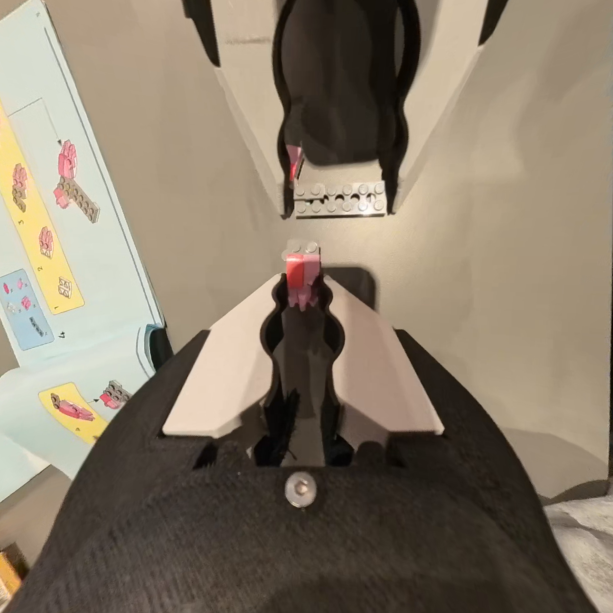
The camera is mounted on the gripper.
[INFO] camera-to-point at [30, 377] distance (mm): 173
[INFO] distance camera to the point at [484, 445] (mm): 61
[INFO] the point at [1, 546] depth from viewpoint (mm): 244
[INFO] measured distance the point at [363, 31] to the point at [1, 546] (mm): 482
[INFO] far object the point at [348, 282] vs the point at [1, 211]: point at [1, 211]
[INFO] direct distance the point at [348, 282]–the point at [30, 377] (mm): 212
